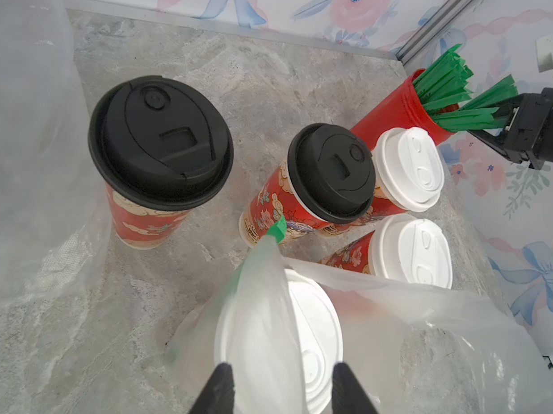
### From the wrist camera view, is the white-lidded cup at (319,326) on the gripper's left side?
no

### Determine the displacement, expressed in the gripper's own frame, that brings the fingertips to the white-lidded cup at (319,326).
0.8 in right / 2.6 in down / 3.1 in forward

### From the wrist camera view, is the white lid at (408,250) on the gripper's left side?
no

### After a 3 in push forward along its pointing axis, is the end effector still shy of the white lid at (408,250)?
yes

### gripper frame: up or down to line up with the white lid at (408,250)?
down

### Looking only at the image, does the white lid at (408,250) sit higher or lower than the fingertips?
higher

